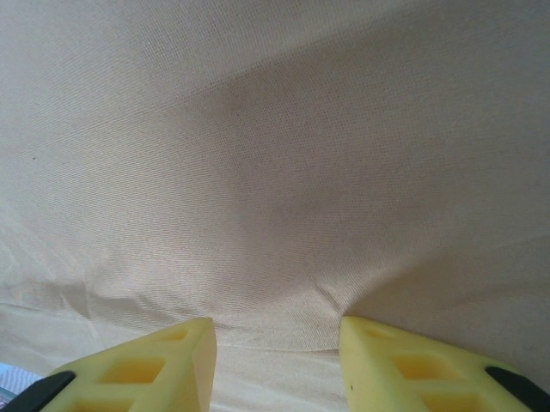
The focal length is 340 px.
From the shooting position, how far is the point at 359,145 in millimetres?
65

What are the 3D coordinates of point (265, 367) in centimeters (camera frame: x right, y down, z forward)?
(-0.2, 6.1, 12.8)

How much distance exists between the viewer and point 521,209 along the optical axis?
5.9 centimetres

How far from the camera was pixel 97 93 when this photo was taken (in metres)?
0.088

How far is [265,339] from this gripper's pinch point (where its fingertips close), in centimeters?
2.7

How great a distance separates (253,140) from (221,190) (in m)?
0.019

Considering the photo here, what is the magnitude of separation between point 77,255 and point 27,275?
2.74 inches

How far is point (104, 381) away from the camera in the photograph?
0.063m

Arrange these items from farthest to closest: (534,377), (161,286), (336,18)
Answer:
(161,286), (534,377), (336,18)

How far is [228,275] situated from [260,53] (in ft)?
0.219

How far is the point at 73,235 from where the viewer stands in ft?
0.453

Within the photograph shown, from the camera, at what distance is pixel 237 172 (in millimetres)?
82

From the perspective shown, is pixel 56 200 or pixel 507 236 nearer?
pixel 507 236

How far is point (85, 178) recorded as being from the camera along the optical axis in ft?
0.366

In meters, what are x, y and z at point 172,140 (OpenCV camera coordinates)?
(-0.025, -0.017, 0.086)

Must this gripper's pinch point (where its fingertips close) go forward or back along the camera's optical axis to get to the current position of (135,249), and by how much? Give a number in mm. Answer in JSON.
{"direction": "forward", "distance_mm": 30}

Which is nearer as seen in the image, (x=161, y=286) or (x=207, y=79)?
(x=207, y=79)

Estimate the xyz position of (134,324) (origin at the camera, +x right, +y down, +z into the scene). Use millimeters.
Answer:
(-65, 56, 160)

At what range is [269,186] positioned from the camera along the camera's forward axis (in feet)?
0.263

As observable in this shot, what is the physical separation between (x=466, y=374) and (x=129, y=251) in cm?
11.0

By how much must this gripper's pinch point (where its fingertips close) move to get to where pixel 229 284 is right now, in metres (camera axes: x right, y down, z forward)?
(-0.015, -0.010, 0.016)

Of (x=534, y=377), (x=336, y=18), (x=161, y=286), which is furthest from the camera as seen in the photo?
(x=161, y=286)

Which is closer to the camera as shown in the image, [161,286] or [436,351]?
[436,351]

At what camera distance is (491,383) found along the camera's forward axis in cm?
5.7

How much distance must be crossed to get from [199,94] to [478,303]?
0.076 meters

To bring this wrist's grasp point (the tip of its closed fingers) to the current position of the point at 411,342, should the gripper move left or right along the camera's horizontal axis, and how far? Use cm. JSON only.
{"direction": "right", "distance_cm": 2.9}

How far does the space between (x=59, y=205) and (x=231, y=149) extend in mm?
89
